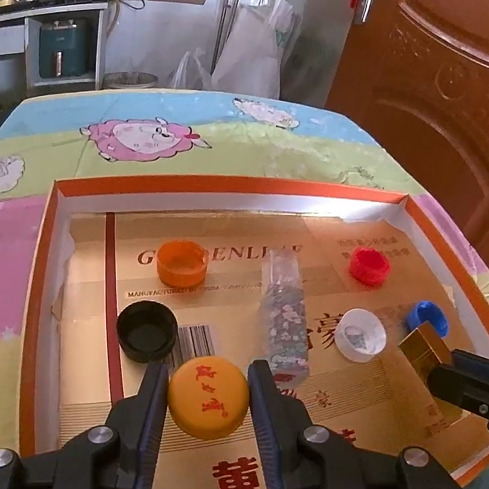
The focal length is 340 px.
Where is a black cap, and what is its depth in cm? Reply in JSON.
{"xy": [147, 325], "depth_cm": 16.4}
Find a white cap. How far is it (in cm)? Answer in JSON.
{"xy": [360, 335], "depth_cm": 17.7}
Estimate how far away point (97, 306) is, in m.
0.178
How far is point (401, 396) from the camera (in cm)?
16.7
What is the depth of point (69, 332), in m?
0.165
